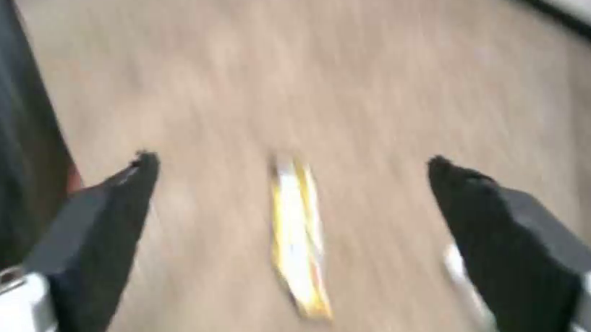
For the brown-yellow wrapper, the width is 3 inches.
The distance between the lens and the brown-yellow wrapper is 22 inches.
